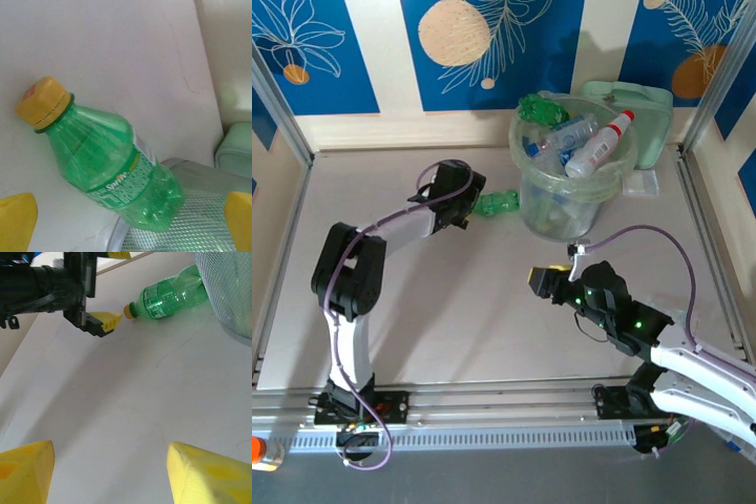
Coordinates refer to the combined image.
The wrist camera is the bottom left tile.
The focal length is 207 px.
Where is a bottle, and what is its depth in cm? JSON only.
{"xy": [171, 297], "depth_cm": 32.5}
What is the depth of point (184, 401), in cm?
27.7
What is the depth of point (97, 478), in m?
0.29
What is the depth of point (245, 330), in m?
0.25
